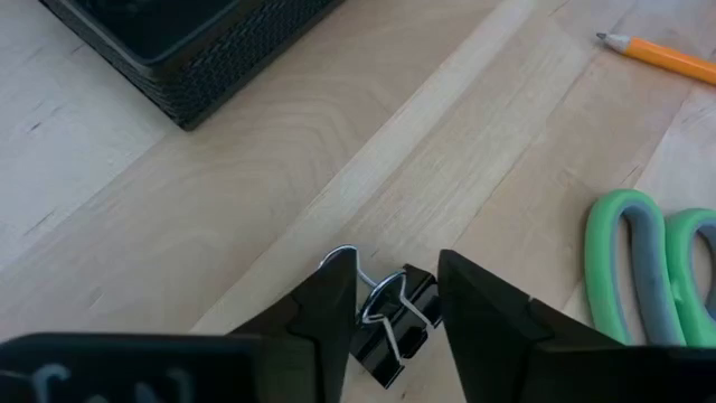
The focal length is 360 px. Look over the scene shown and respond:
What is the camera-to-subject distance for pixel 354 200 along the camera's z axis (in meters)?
0.124

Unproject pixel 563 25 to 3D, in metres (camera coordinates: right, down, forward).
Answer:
(0.092, -0.082, 0.163)

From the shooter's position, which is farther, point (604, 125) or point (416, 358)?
point (604, 125)

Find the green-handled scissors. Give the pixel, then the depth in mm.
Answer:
(653, 264), 138 mm

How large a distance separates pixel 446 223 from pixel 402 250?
0.065 ft

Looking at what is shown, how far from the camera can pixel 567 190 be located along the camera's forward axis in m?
0.145

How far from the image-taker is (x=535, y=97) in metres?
0.151

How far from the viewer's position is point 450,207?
0.131m

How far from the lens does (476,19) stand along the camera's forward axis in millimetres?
152

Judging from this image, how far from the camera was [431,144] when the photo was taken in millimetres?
135

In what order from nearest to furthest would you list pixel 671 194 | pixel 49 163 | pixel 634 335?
pixel 49 163 < pixel 634 335 < pixel 671 194

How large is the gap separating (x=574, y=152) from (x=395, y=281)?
95 mm

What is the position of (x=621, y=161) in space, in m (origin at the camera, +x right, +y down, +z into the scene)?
(0.112, -0.019, 0.155)

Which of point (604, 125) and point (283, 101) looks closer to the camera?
point (283, 101)

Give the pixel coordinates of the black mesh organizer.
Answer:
(180, 46)

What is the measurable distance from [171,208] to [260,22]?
0.198 ft

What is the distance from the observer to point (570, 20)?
165mm

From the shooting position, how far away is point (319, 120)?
4.99 inches

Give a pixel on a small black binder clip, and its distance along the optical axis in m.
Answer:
(394, 335), 0.116 m

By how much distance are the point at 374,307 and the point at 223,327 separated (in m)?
0.046
